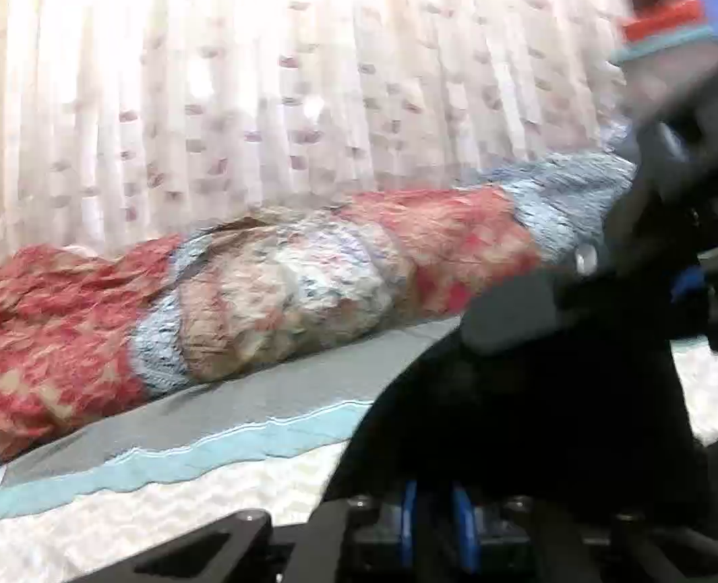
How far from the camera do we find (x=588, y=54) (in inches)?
51.68

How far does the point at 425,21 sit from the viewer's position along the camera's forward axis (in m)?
1.28

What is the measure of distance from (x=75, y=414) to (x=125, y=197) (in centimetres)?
82.0

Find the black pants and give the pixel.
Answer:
[535, 431]

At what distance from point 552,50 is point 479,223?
919mm

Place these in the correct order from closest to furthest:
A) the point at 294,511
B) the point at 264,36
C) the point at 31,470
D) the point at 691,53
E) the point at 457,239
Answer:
the point at 294,511, the point at 31,470, the point at 457,239, the point at 691,53, the point at 264,36

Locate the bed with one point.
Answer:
(157, 505)

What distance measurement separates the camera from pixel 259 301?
706mm

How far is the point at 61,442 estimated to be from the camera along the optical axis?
600 mm

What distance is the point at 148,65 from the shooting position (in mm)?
1236

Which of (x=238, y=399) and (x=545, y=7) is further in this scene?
(x=545, y=7)

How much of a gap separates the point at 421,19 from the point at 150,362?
1.15 metres

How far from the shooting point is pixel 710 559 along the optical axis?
0.192 feet

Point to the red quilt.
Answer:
(90,330)

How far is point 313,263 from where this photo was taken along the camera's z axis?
2.452 feet

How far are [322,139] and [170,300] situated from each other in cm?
69.4

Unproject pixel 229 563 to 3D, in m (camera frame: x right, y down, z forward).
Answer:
(-0.023, 0.043, 0.072)

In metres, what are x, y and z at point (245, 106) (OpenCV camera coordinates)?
(-0.319, -0.501, 1.273)

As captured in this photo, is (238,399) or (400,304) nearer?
(238,399)

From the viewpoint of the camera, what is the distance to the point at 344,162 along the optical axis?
135.7cm
